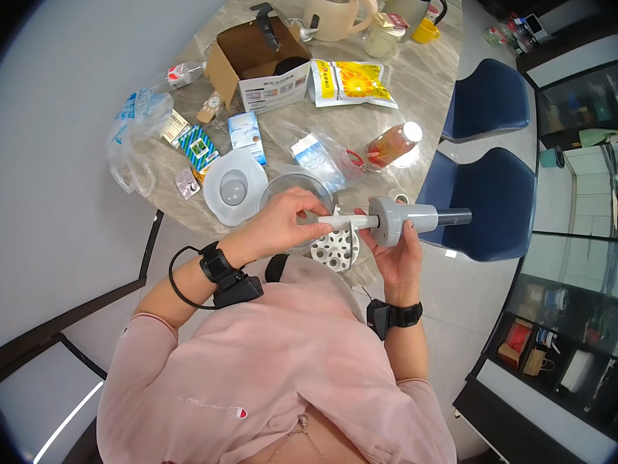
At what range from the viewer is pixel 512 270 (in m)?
1.514

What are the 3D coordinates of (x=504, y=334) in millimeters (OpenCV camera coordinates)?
(1707, 895, 1411)

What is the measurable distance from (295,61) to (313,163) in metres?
0.245

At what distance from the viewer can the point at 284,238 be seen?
0.940 ft

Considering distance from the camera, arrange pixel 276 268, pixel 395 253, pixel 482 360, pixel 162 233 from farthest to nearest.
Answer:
1. pixel 482 360
2. pixel 162 233
3. pixel 276 268
4. pixel 395 253

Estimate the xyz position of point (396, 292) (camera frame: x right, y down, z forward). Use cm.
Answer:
(13.8, 9.7, 35.3)

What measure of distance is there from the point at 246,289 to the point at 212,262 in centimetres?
5.7

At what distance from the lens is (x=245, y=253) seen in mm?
286

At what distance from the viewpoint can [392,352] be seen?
34.8 centimetres

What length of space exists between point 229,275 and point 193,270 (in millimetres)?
50

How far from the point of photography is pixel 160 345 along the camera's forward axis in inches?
8.80

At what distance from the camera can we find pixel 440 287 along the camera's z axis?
1490 mm

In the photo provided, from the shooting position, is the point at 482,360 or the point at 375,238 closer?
the point at 375,238

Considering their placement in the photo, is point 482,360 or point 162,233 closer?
point 162,233

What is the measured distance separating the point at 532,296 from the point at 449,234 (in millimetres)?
1461

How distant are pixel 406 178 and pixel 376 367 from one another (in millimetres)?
508

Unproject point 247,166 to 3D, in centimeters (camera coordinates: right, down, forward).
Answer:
(-14.1, -15.0, 52.1)

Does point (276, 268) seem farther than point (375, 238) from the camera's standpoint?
Yes

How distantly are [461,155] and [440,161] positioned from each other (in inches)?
29.21

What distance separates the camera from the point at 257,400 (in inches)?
6.51

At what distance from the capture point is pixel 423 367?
0.340 m

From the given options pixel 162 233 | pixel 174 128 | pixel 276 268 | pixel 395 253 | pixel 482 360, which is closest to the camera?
pixel 395 253

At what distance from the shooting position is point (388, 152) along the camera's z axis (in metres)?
0.482
